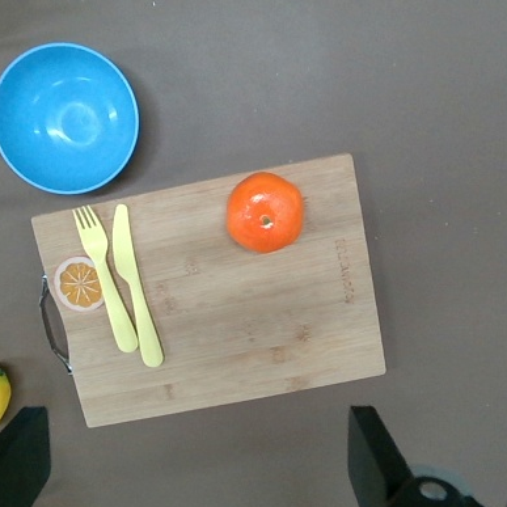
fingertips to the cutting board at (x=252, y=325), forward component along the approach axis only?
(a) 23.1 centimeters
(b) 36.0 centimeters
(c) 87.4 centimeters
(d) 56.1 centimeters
b
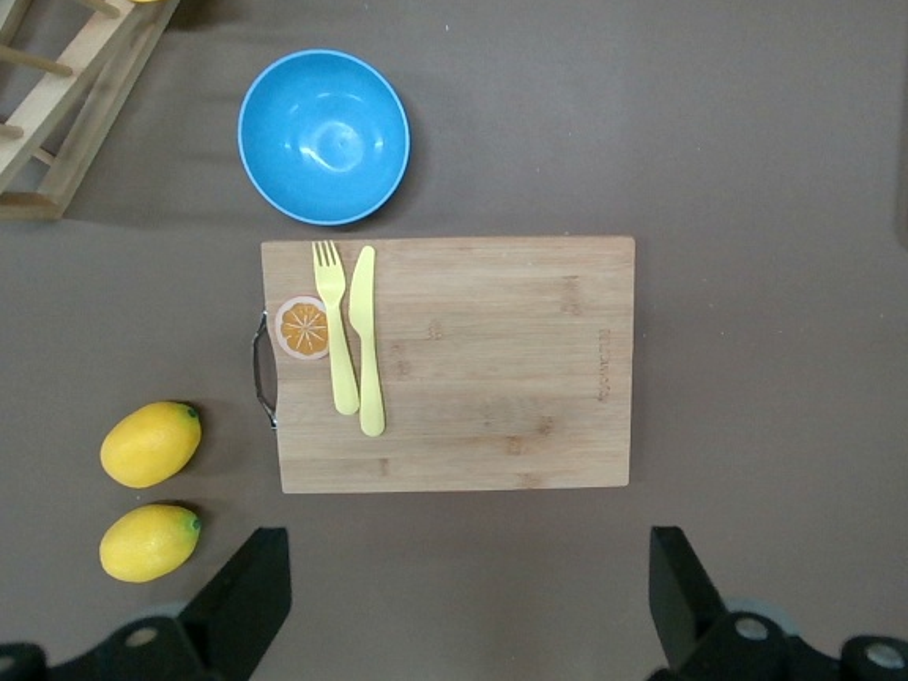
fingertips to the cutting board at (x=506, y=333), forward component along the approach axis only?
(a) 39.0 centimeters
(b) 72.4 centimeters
a
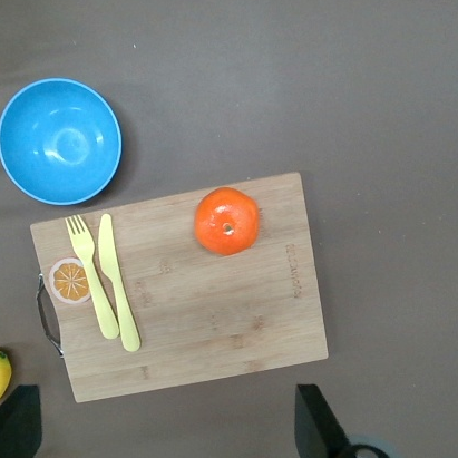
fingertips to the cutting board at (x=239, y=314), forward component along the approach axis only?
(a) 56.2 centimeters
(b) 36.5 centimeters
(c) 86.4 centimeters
b
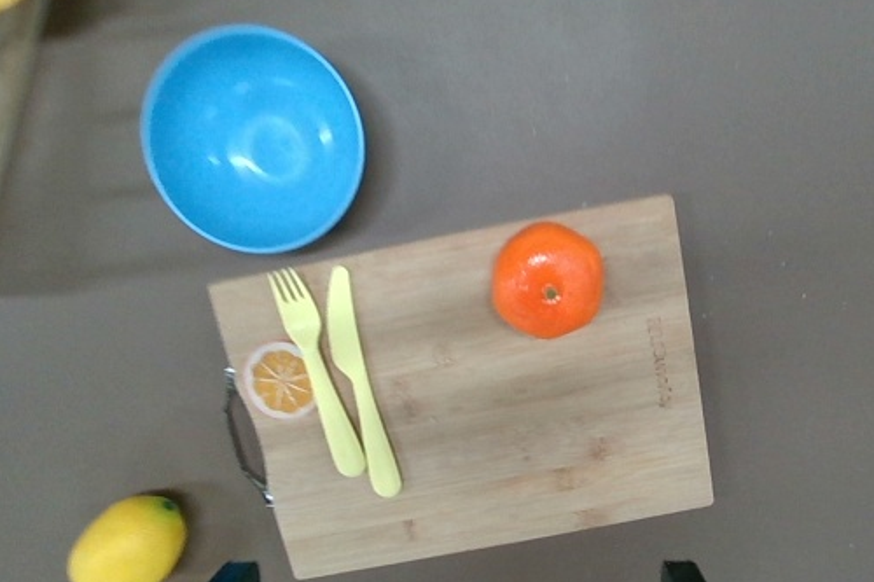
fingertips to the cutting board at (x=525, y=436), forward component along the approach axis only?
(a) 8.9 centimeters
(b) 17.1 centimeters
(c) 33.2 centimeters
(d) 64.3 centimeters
c
